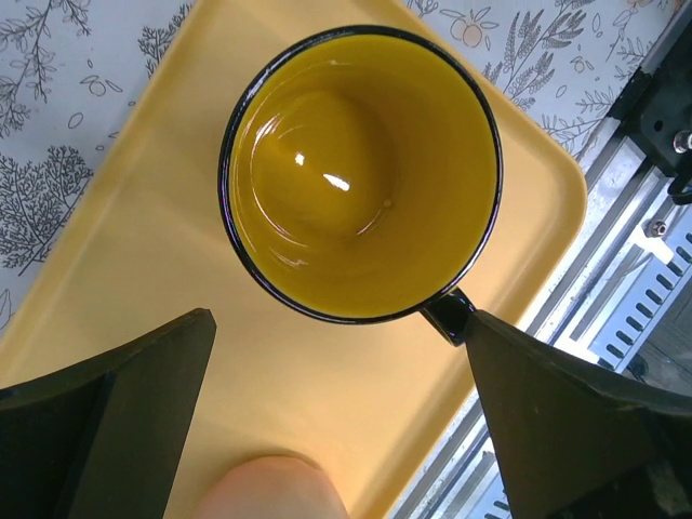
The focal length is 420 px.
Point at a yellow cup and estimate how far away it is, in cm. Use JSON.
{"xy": [361, 161], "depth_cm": 19.7}
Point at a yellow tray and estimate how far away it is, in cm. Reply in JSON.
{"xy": [359, 399], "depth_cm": 23.9}
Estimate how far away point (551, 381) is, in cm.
9.0
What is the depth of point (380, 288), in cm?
15.1
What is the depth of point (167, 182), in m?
0.19
